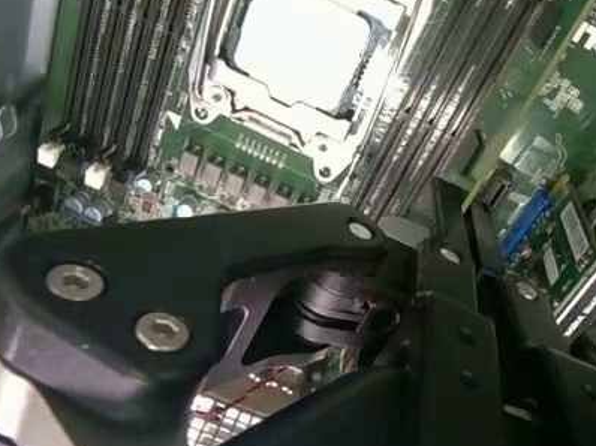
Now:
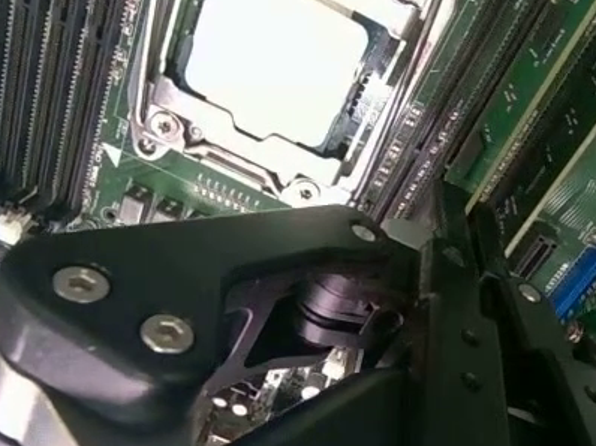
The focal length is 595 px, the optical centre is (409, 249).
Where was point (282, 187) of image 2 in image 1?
[304, 143]
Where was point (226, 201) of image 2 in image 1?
[261, 155]
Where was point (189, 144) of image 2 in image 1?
[234, 110]
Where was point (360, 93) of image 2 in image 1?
[363, 71]
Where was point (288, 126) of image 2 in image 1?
[310, 95]
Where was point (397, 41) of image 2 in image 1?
[390, 31]
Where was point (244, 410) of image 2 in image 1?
hidden
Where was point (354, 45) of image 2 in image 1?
[358, 35]
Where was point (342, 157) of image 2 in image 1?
[350, 119]
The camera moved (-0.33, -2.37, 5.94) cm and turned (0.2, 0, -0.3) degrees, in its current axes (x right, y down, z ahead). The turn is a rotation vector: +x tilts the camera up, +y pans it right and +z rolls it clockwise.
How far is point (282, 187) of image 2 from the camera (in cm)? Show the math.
In image 1: (304, 143)
Lens distortion: small
With the camera's turn undone = (304, 143) rotated by (-0.2, 0, 0.3) degrees = (305, 145)
Parallax in y = 145 − 187 = -42 px
Pixels from centre = 145 − 249 = -104 px
Depth = (focal length × move down − pixels from centre × move ahead) ÷ parallax = (595 × (-2.37) − (-104) × 5.94) ÷ (-42) = (-1410.15 − (-617.76)) ÷ (-42) = -792.39 ÷ (-42) = 18.9 cm
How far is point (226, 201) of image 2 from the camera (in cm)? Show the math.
In image 1: (261, 155)
Lens distortion: small
With the camera's turn undone = (261, 155) rotated by (-0.2, 0, 0.3) degrees = (262, 156)
Parallax in y = 156 − 201 = -45 px
Pixels from centre = 156 − 249 = -93 px
Depth = (focal length × move down − pixels from centre × move ahead) ÷ parallax = (595 × (-2.37) − (-93) × 5.94) ÷ (-45) = (-1410.15 − (-552.42)) ÷ (-45) = -857.73 ÷ (-45) = 19.1 cm
